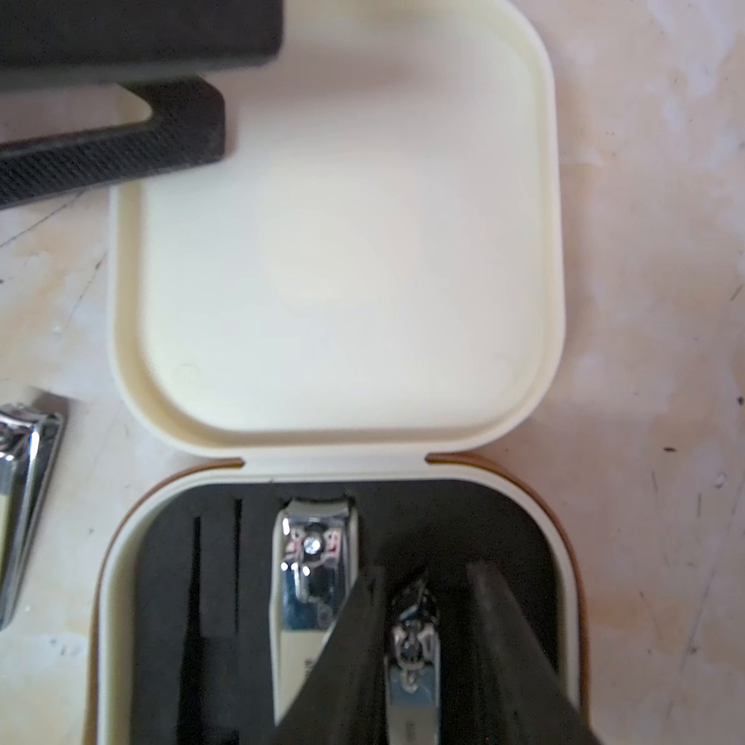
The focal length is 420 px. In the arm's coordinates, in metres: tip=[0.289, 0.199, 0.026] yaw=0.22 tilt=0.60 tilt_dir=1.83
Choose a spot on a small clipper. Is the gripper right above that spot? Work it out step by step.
Small clipper: pixel (414, 644)
Where the gripper would land: (422, 601)
Gap right in the picture ~ -0.002 m
Gap up in the picture ~ -0.010 m
Picture right, in the arm's axes = (cos(yaw), sin(yaw)) = (cos(0.22), sin(0.22)) = (0.976, 0.218)
Picture up, in the arm's axes = (-sin(yaw), cos(yaw)) = (-0.218, 0.976)
Move = gap right * picture right + gap up * picture up = -0.002 * (0.976, 0.218) + (-0.010) * (-0.218, 0.976) = (0.000, -0.010) m
Goal = tip + move = (0.289, 0.199) + (0.000, -0.010) = (0.289, 0.189) m
Distance to move = sqrt(0.000**2 + (-0.010)**2) = 0.010 m
Lined up (within 0.02 m)? 0.010 < 0.02, so yes
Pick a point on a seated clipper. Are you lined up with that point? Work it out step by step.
Seated clipper: pixel (315, 566)
Where the gripper would land: (422, 601)
Gap right in the picture ~ -0.025 m
Gap up in the picture ~ 0.007 m
Picture right, in the arm's axes = (cos(yaw), sin(yaw)) = (cos(0.22), sin(0.22)) = (0.976, 0.218)
Picture up, in the arm's axes = (-sin(yaw), cos(yaw)) = (-0.218, 0.976)
Move = gap right * picture right + gap up * picture up = -0.025 * (0.976, 0.218) + 0.007 * (-0.218, 0.976) = (-0.026, 0.001) m
Goal = tip + move = (0.289, 0.199) + (-0.026, 0.001) = (0.263, 0.200) m
Distance to move = sqrt((-0.026)**2 + 0.001**2) = 0.026 m
Lined up (within 0.02 m)? 0.026 >= 0.02, so no
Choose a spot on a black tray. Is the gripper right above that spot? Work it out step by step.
Black tray: pixel (166, 582)
Where the gripper would land: (422, 601)
Gap right in the picture ~ -0.065 m
Gap up in the picture ~ 0.001 m
Picture right, in the arm's axes = (cos(yaw), sin(yaw)) = (cos(0.22), sin(0.22)) = (0.976, 0.218)
Picture up, in the arm's axes = (-sin(yaw), cos(yaw)) = (-0.218, 0.976)
Move = gap right * picture right + gap up * picture up = -0.065 * (0.976, 0.218) + 0.001 * (-0.218, 0.976) = (-0.064, -0.013) m
Goal = tip + move = (0.289, 0.199) + (-0.064, -0.013) = (0.225, 0.186) m
Distance to move = sqrt((-0.064)**2 + (-0.013)**2) = 0.065 m
Lined up (within 0.02 m)? 0.065 >= 0.02, so no
